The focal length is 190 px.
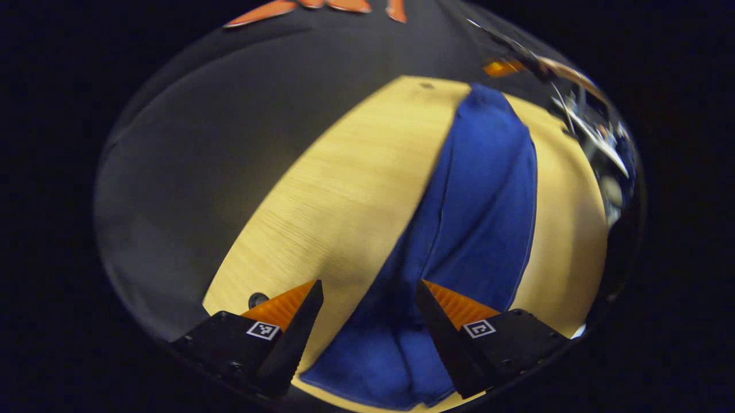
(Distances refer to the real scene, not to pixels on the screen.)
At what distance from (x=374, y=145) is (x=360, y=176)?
8.7 centimetres

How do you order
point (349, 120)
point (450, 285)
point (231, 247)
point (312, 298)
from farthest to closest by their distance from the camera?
1. point (349, 120)
2. point (231, 247)
3. point (450, 285)
4. point (312, 298)

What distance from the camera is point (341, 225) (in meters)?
0.261

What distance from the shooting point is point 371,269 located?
0.727ft

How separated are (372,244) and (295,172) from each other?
21.3cm

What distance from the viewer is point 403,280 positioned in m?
0.202

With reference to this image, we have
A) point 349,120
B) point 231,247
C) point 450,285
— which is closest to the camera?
point 450,285

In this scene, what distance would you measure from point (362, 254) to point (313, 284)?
0.334 feet

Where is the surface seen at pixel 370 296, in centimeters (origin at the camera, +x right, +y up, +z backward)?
(0.4, -11.9, -20.4)

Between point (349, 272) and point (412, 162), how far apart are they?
22.2 centimetres

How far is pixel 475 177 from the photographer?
244mm

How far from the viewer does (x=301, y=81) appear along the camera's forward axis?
22.4cm

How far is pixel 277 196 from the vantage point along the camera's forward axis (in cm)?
30.4

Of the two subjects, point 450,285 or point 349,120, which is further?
point 349,120

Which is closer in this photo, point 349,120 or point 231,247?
point 231,247

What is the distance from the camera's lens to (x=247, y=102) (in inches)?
6.61

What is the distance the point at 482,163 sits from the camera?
0.835 feet

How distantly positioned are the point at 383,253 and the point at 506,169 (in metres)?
0.258

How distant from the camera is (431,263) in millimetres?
205

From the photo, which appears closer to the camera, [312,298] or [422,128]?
[312,298]

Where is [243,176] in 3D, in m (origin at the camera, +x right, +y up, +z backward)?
(-0.192, 0.061, -0.234)

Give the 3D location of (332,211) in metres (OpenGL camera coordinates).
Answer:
(-0.052, -0.001, -0.275)

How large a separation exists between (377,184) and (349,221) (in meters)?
0.081
